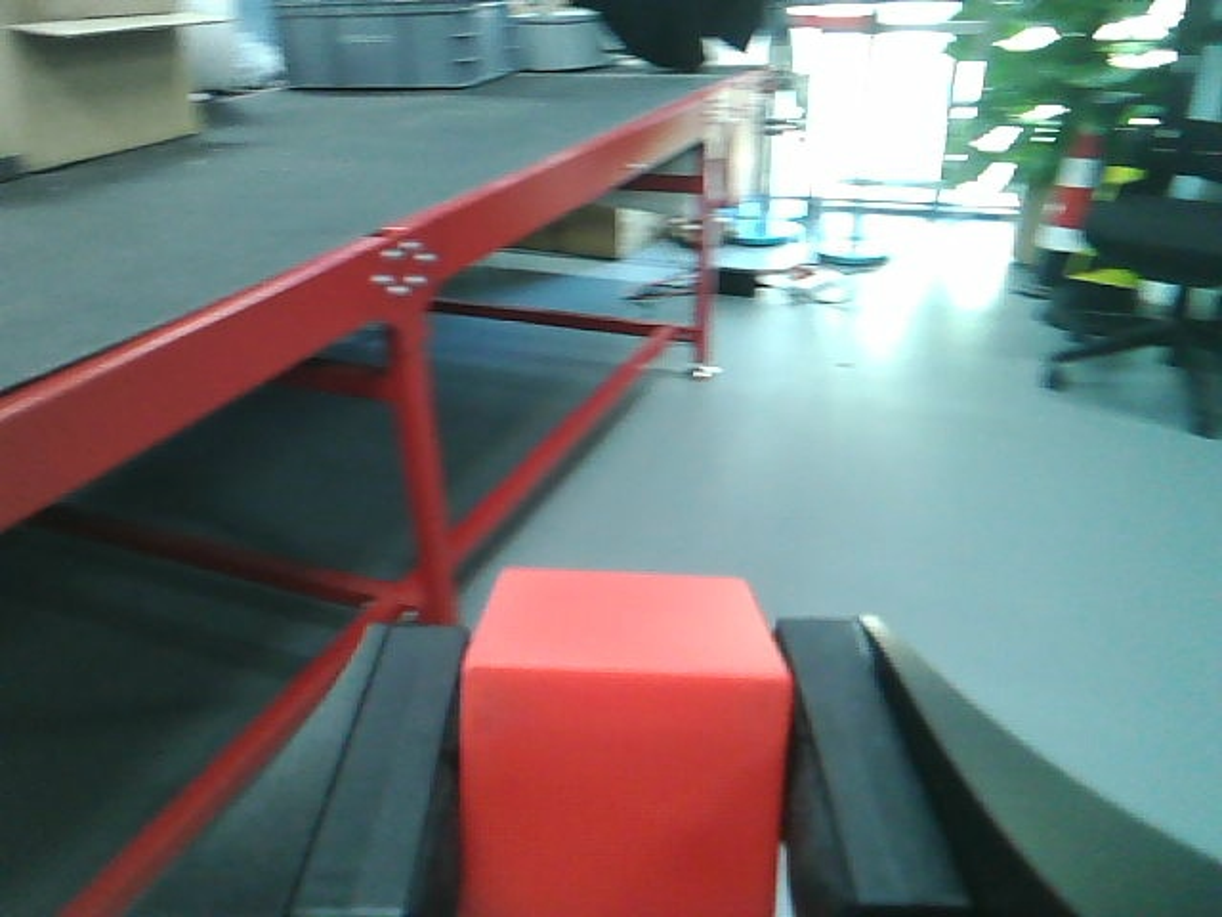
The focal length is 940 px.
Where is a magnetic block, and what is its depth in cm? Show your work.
Pixel: (631, 696)
Opposite edges: (461, 743), (785, 743)
Apparent span = 785 - 461 = 324 px
True span ≈ 3.3 cm
Depth = focal length · true span / apparent span = 940 · 3.3 / 324 = 9.6 cm
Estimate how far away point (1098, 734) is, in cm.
142.2
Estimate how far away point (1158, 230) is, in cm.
220.1
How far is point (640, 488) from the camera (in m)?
2.13
